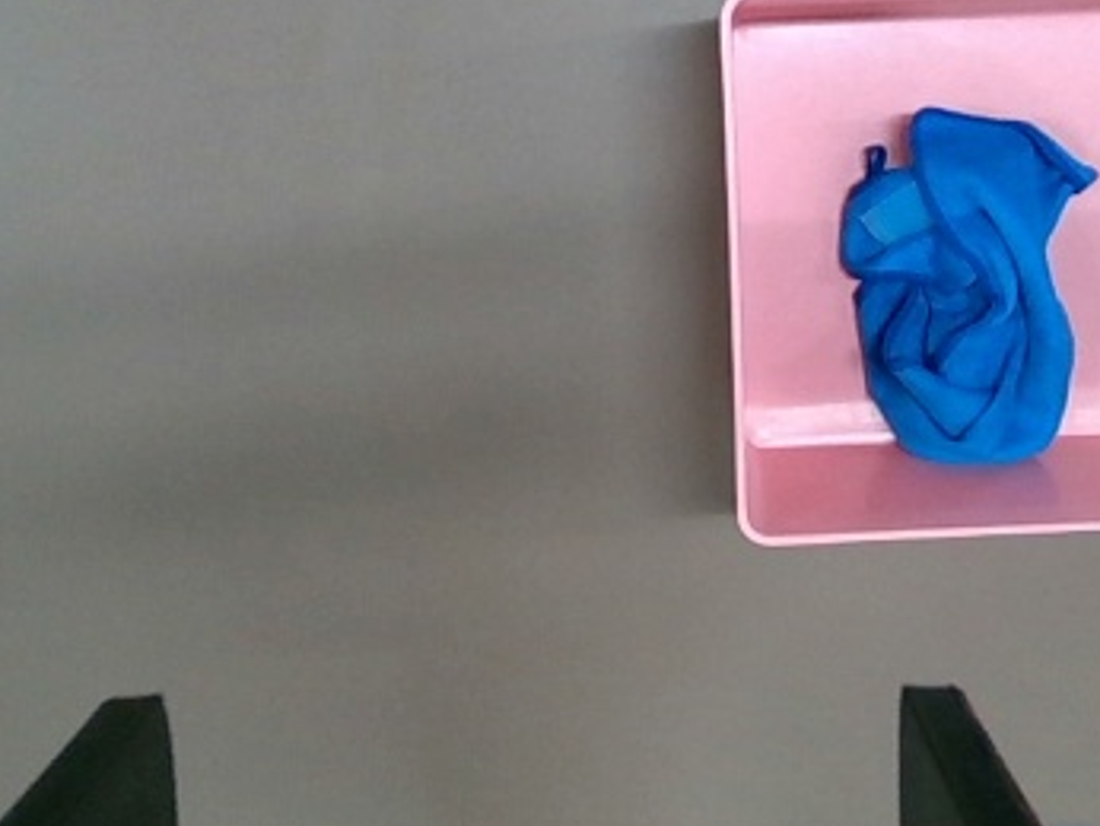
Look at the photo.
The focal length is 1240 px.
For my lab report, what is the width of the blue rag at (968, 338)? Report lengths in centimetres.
I'd say 10.0 cm.

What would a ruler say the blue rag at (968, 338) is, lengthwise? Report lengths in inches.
6.5 in, roughly.

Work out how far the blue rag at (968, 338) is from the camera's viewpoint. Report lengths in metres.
About 0.589 m from the camera.

